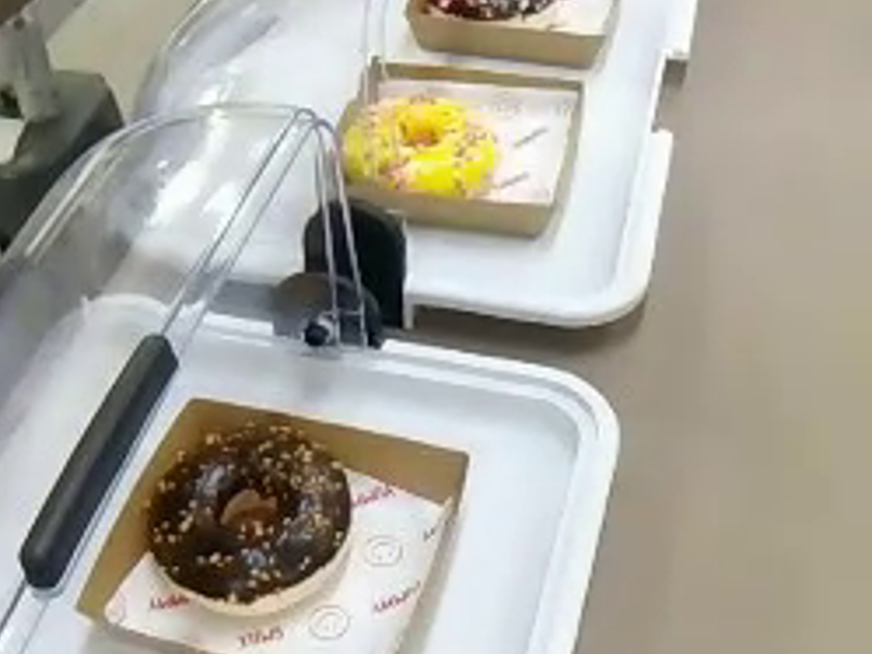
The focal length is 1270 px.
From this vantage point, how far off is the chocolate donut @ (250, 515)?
The depth is 0.553 metres.
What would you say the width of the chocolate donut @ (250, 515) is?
Something like 0.088 metres.
